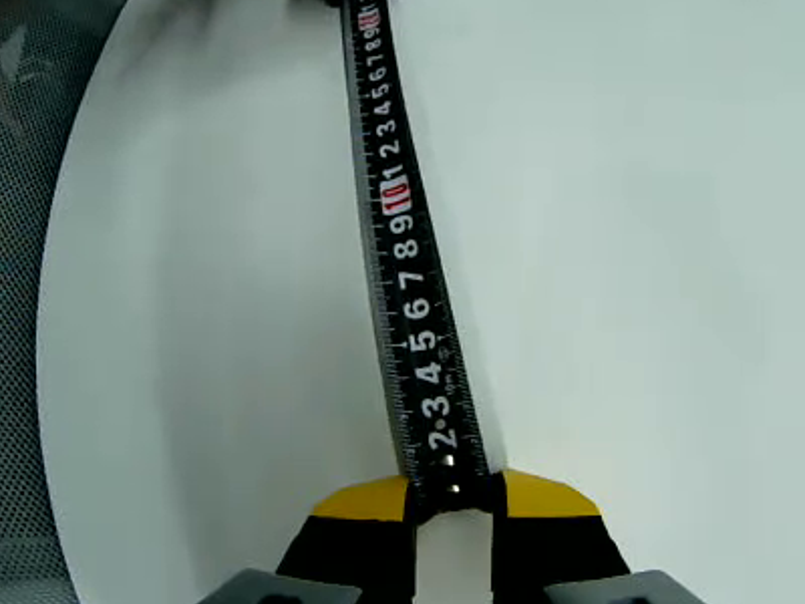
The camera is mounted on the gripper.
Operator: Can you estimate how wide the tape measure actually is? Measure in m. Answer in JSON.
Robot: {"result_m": 0.021}
